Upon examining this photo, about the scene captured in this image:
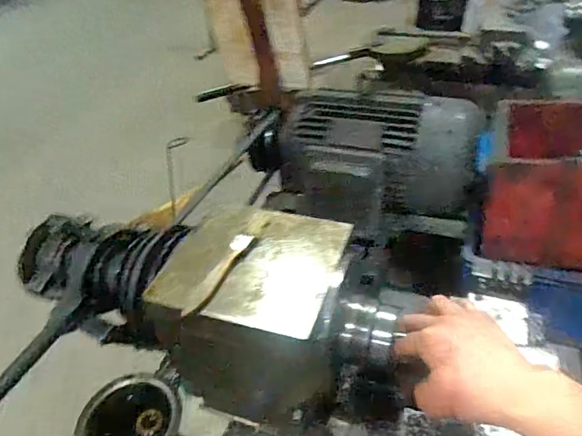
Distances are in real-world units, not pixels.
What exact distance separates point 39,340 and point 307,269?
0.316 m

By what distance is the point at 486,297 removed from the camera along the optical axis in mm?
580

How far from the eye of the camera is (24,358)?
52.1 cm

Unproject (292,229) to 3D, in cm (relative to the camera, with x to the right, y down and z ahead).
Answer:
(0.2, 1.2, 50.9)

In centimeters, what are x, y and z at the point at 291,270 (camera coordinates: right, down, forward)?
(0.1, 5.3, 47.0)

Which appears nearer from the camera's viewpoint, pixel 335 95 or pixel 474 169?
pixel 474 169

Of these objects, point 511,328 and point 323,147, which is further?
point 323,147

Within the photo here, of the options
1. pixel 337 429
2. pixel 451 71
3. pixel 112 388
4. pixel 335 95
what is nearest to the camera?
pixel 337 429

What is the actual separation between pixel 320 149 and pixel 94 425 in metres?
0.505

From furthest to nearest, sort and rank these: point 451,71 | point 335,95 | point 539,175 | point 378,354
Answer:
point 451,71 > point 335,95 > point 539,175 > point 378,354

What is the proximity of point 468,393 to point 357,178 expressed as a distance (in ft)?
1.370

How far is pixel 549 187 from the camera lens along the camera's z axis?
1.896ft

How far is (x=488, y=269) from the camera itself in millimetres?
589

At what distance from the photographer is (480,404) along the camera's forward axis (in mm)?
332

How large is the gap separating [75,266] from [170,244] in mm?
125

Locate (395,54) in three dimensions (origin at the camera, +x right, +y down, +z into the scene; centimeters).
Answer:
(29.3, -46.0, 129.9)

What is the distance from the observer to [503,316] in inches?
21.66

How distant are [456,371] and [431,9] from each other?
2.593 meters

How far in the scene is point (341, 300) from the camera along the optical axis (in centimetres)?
47.4

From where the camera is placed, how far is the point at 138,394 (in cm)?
66.6

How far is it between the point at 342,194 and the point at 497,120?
0.257 m

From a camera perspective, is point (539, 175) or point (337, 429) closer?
point (337, 429)

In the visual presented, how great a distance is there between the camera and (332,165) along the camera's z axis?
0.716 m
